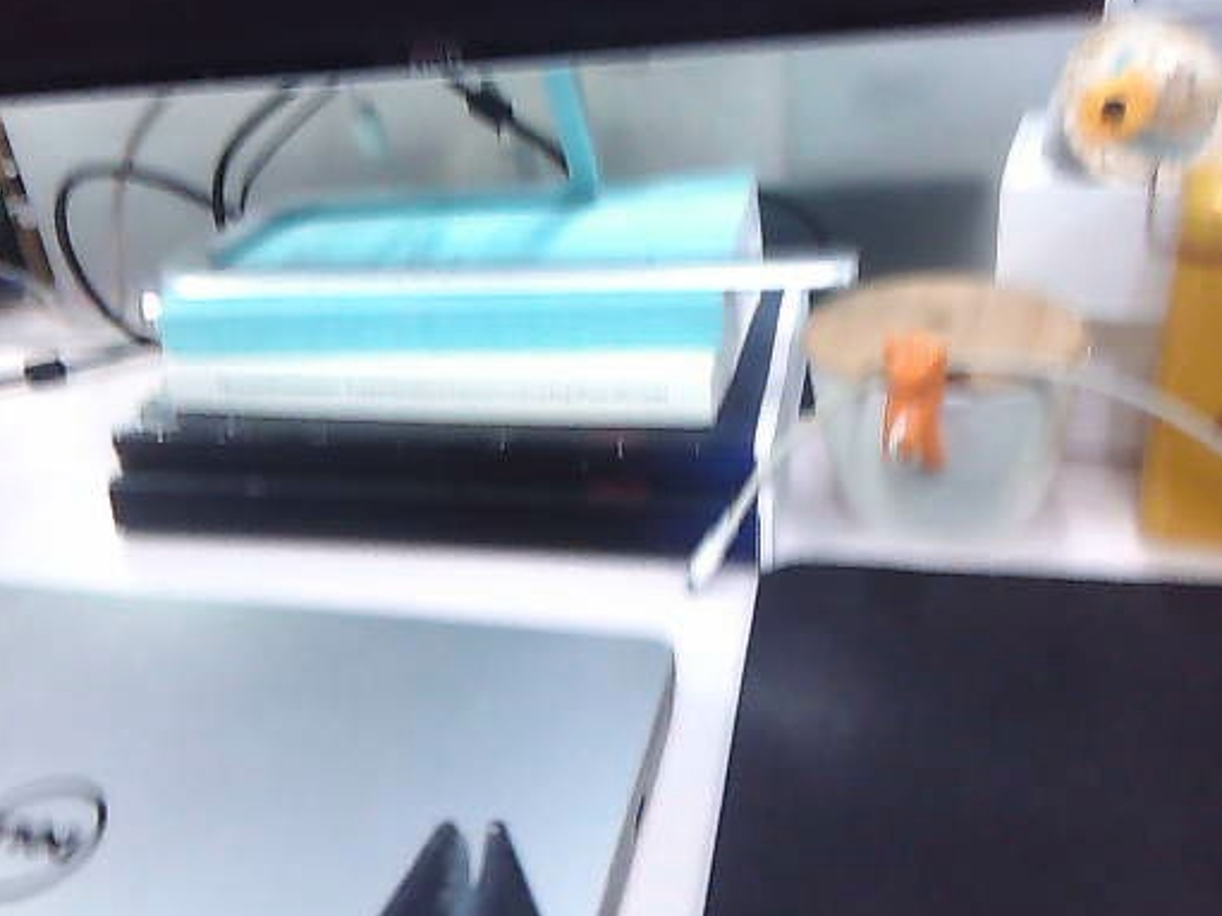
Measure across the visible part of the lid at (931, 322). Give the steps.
Physical size ≈ 9.9 cm
Endpoints: (808, 329), (1073, 314)
Size in pixels = sqrt((1073 - 808)^2 + (329 - 314)^2) = 265 px
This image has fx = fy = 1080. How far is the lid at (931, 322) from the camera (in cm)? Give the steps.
Distance from the camera = focal length * physical size / size in pixels = 1080 * 9.9 / 265 = 40.3 cm
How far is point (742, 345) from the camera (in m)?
0.492
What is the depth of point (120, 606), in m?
0.407
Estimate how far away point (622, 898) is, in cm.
29.1
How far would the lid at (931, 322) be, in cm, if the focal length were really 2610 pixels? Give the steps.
Distance from the camera = focal length * physical size / size in pixels = 2610 * 9.9 / 265 = 97.5 cm
